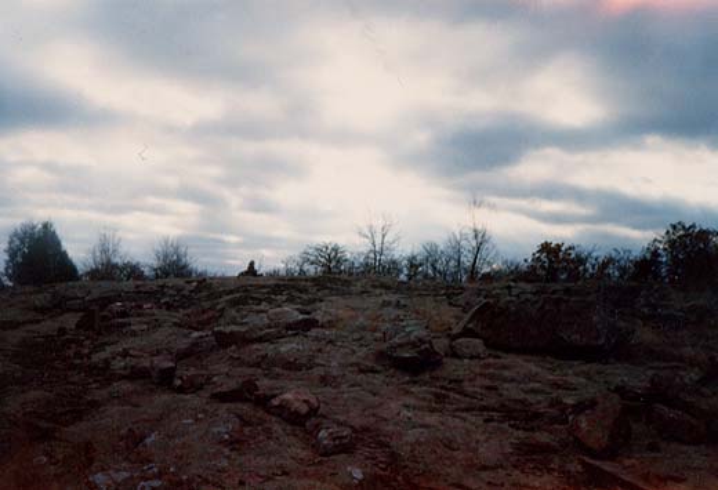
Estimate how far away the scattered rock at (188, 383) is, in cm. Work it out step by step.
Opposite edges: (172, 383), (208, 381)
Actual span ≈ 37.5 cm
Span in pixels = √((208 − 172)² + (383 − 381)²) = 36 px
Focal length ≈ 540 px
Distance = focal length × actual span ÷ span in pixels = 540 × 37.5 ÷ 36 = 562.5 cm
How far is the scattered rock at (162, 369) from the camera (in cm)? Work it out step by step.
Opposite edges: (164, 356), (164, 386)
Actual span ≈ 32.4 cm
Span in pixels = 386 − 356 = 30 px
Distance = focal length × actual span ÷ span in pixels = 540 × 32.4 ÷ 30 = 583.2 cm
